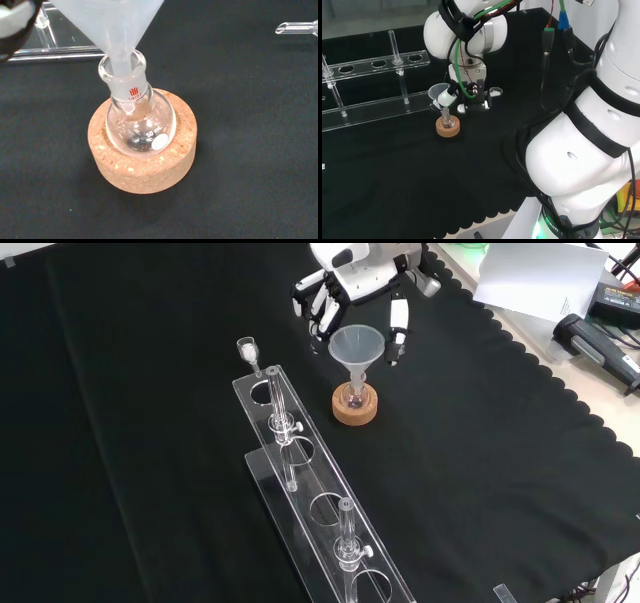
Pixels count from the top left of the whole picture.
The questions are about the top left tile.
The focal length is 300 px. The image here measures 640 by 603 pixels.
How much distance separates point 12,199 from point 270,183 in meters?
0.183

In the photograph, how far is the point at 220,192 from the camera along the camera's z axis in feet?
0.705

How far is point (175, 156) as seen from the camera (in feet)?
0.657

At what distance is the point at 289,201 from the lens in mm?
209

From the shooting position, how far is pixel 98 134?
0.212 metres

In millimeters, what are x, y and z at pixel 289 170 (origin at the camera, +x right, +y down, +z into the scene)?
(95, 37, 225)

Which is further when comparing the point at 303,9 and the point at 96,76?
the point at 303,9

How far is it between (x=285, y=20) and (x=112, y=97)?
9.76 inches

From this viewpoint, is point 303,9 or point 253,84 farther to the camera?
point 303,9

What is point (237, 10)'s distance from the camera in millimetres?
359

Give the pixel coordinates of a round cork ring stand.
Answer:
(144, 169)

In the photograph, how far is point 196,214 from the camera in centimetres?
20.6

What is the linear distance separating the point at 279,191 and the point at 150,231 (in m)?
0.093

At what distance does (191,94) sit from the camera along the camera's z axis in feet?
0.906

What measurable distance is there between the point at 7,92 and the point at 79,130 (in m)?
0.087

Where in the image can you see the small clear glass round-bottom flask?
(140,124)

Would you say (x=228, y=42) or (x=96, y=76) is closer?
(x=96, y=76)

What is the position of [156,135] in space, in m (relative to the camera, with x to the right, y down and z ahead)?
(-0.003, 0.010, 0.200)

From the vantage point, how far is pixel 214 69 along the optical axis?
296 mm
